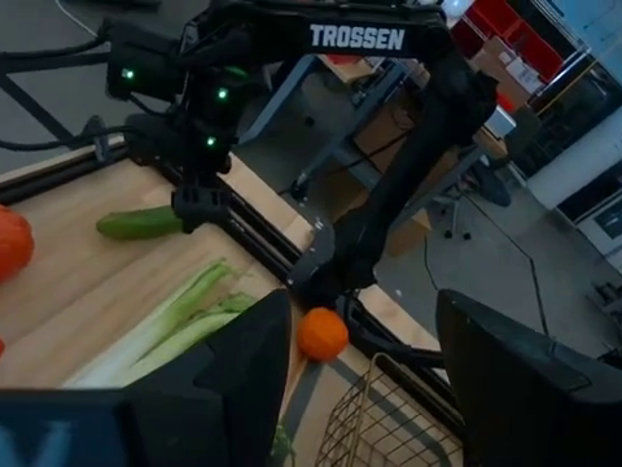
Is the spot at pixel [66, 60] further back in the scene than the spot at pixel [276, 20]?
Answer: Yep.
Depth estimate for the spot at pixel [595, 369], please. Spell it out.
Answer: Six centimetres.
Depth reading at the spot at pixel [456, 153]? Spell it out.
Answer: Two hundred thirty-one centimetres.
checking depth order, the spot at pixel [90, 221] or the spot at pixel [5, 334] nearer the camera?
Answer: The spot at pixel [5, 334].
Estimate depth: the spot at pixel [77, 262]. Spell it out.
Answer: Forty-nine centimetres.
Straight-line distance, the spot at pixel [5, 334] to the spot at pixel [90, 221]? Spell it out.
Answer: Seventeen centimetres.
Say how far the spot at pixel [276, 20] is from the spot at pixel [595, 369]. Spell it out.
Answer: Thirty-eight centimetres.
